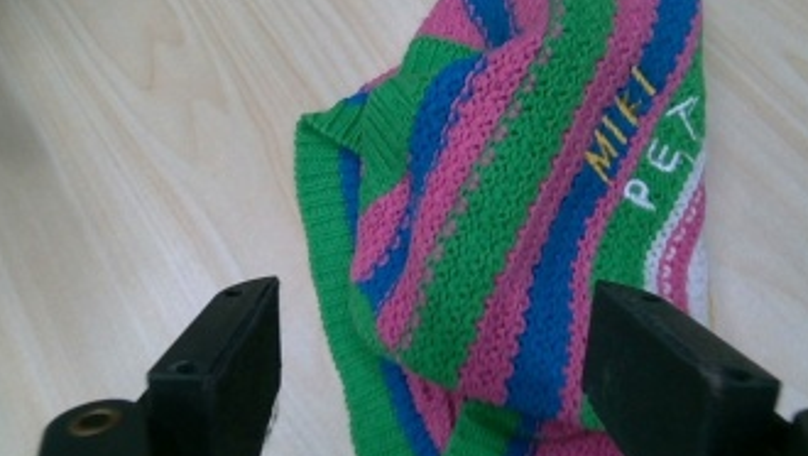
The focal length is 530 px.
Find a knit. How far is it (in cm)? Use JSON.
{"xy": [498, 172], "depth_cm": 14.1}
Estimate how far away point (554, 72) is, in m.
0.143
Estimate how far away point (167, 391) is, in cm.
6.7
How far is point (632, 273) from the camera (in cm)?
14.9
